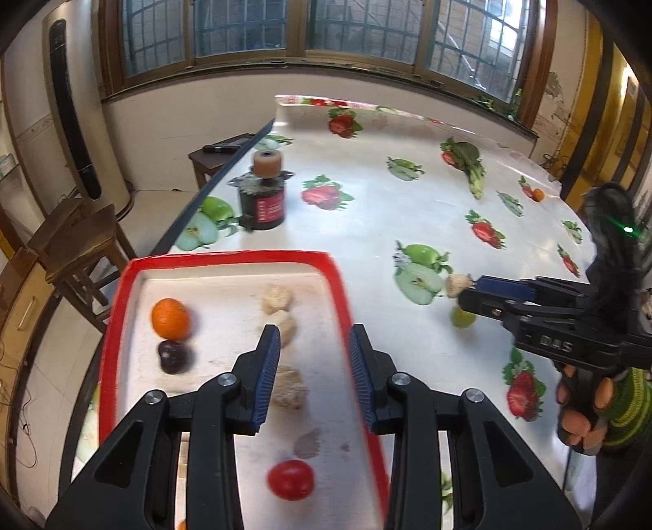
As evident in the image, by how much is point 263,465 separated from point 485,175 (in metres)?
0.673

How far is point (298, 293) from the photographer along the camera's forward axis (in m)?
0.240

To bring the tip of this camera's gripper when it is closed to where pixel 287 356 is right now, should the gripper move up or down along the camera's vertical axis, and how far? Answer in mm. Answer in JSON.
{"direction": "down", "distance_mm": 39}

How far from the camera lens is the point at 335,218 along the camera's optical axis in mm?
325

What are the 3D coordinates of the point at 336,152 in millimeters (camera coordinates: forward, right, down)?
(452, 45, -223)

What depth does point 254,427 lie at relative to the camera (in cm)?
6.5

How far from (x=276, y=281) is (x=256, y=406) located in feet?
0.584

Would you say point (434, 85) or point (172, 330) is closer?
point (172, 330)

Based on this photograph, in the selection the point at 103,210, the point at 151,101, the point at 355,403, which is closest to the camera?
the point at 355,403

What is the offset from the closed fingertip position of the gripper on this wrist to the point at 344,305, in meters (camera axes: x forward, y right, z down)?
(0.080, 0.026, -0.002)

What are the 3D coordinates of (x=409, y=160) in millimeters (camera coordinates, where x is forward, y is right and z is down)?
(467, 202, -224)

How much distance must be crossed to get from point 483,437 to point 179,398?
94 millimetres

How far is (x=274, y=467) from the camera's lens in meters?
0.127

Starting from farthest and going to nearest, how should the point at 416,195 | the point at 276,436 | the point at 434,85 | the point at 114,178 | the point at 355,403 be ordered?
1. the point at 114,178
2. the point at 434,85
3. the point at 416,195
4. the point at 355,403
5. the point at 276,436

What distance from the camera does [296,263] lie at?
245 mm

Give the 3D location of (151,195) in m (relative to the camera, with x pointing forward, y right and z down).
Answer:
(1.608, -1.266, -0.558)

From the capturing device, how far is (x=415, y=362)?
0.206 m

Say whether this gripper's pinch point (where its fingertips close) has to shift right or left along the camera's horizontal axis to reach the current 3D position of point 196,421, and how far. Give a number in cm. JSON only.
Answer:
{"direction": "left", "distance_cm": 3.3}

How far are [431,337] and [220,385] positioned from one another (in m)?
0.212

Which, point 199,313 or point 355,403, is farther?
point 199,313

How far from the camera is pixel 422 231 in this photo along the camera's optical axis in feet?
1.052

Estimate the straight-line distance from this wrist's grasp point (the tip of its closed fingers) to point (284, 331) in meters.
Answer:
0.068

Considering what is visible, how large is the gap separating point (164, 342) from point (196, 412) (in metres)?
0.136

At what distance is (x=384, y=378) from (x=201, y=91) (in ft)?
5.120

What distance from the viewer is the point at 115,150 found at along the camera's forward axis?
133.2 centimetres

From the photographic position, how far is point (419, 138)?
19.22 inches

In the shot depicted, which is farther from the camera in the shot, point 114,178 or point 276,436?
point 114,178
